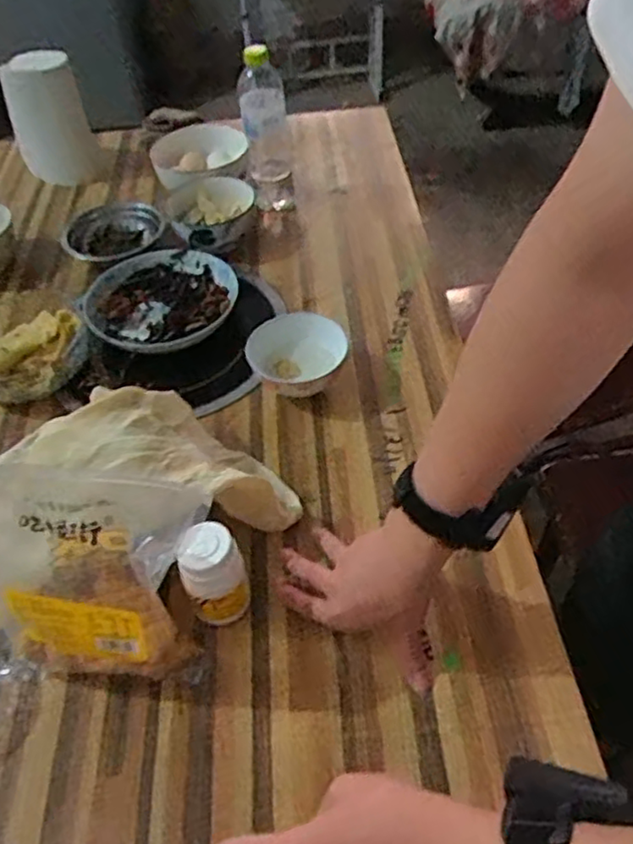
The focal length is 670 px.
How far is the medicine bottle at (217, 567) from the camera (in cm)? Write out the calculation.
Opposite edges: (193, 525), (234, 622)
Real size: about 9.0 cm
Apparent size = sqrt((234 - 193)^2 + (622 - 525)^2) = 105 px
Distance = focal length * real size / apparent size = 670 * 9.0 / 105 = 57.4 cm
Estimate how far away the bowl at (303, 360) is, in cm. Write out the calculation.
Opposite edges: (245, 353), (348, 353)
Real size: about 12.0 cm
Apparent size = 348 - 245 = 103 px
Distance = focal length * real size / apparent size = 670 * 12.0 / 103 = 78.1 cm
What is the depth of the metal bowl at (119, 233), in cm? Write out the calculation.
Opposite edges: (61, 242), (164, 221)
Real size: about 15.9 cm
Apparent size = sqrt((164 - 61)^2 + (242 - 221)^2) = 105 px
Distance = focal length * real size / apparent size = 670 * 15.9 / 105 = 101.5 cm
